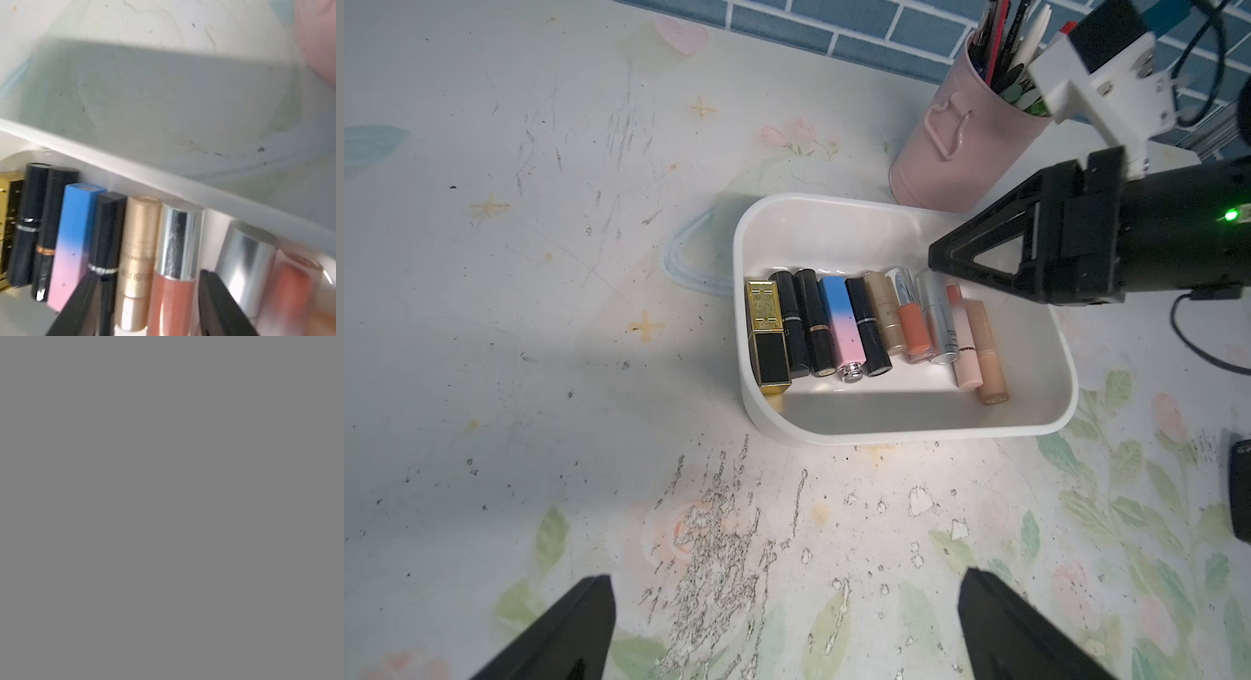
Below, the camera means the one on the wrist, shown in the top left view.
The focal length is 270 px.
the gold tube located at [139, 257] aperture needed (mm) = 19
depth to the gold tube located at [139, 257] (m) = 0.144
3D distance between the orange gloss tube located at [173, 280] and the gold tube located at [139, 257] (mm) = 21
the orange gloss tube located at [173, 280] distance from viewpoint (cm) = 13.5
